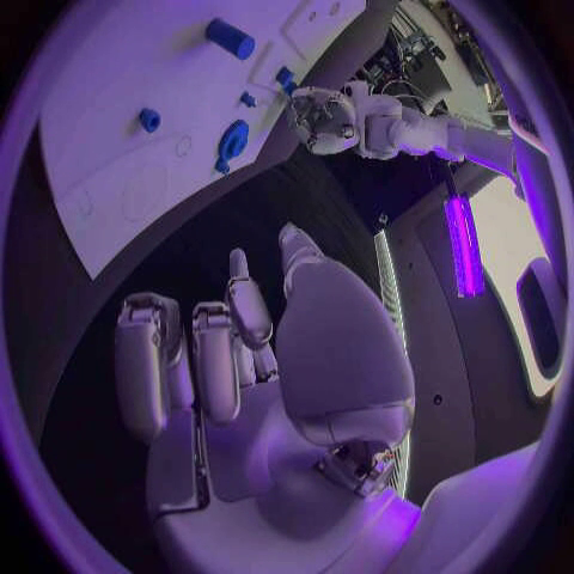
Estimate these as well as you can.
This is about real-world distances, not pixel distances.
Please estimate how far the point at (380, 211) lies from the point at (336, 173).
0.83 m
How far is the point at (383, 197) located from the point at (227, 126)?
2.60 m
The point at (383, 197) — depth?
2.03 m
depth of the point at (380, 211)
2.12 m
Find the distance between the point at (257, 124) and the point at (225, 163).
0.09 m
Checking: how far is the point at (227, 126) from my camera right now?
0.18 m
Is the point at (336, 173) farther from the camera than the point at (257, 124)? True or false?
true
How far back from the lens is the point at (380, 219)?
2.18 m
